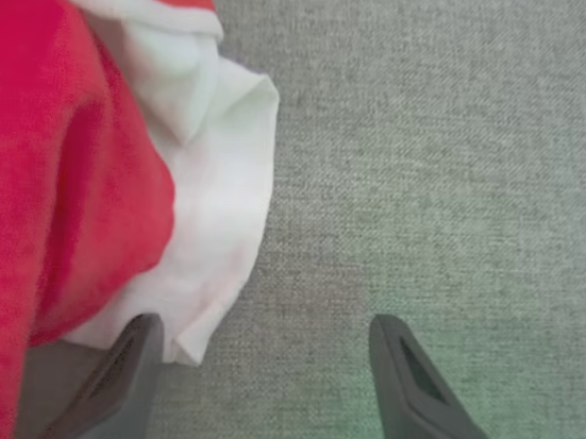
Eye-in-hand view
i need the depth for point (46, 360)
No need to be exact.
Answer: Around 10 cm
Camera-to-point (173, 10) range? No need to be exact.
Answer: Around 9 cm
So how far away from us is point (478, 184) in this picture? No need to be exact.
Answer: Around 13 cm
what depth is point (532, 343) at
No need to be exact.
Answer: Around 13 cm
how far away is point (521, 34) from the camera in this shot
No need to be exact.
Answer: Around 15 cm
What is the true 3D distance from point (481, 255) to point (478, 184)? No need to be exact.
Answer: Around 2 cm
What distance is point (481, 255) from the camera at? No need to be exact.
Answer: Around 13 cm
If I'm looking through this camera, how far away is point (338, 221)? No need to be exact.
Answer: Around 12 cm
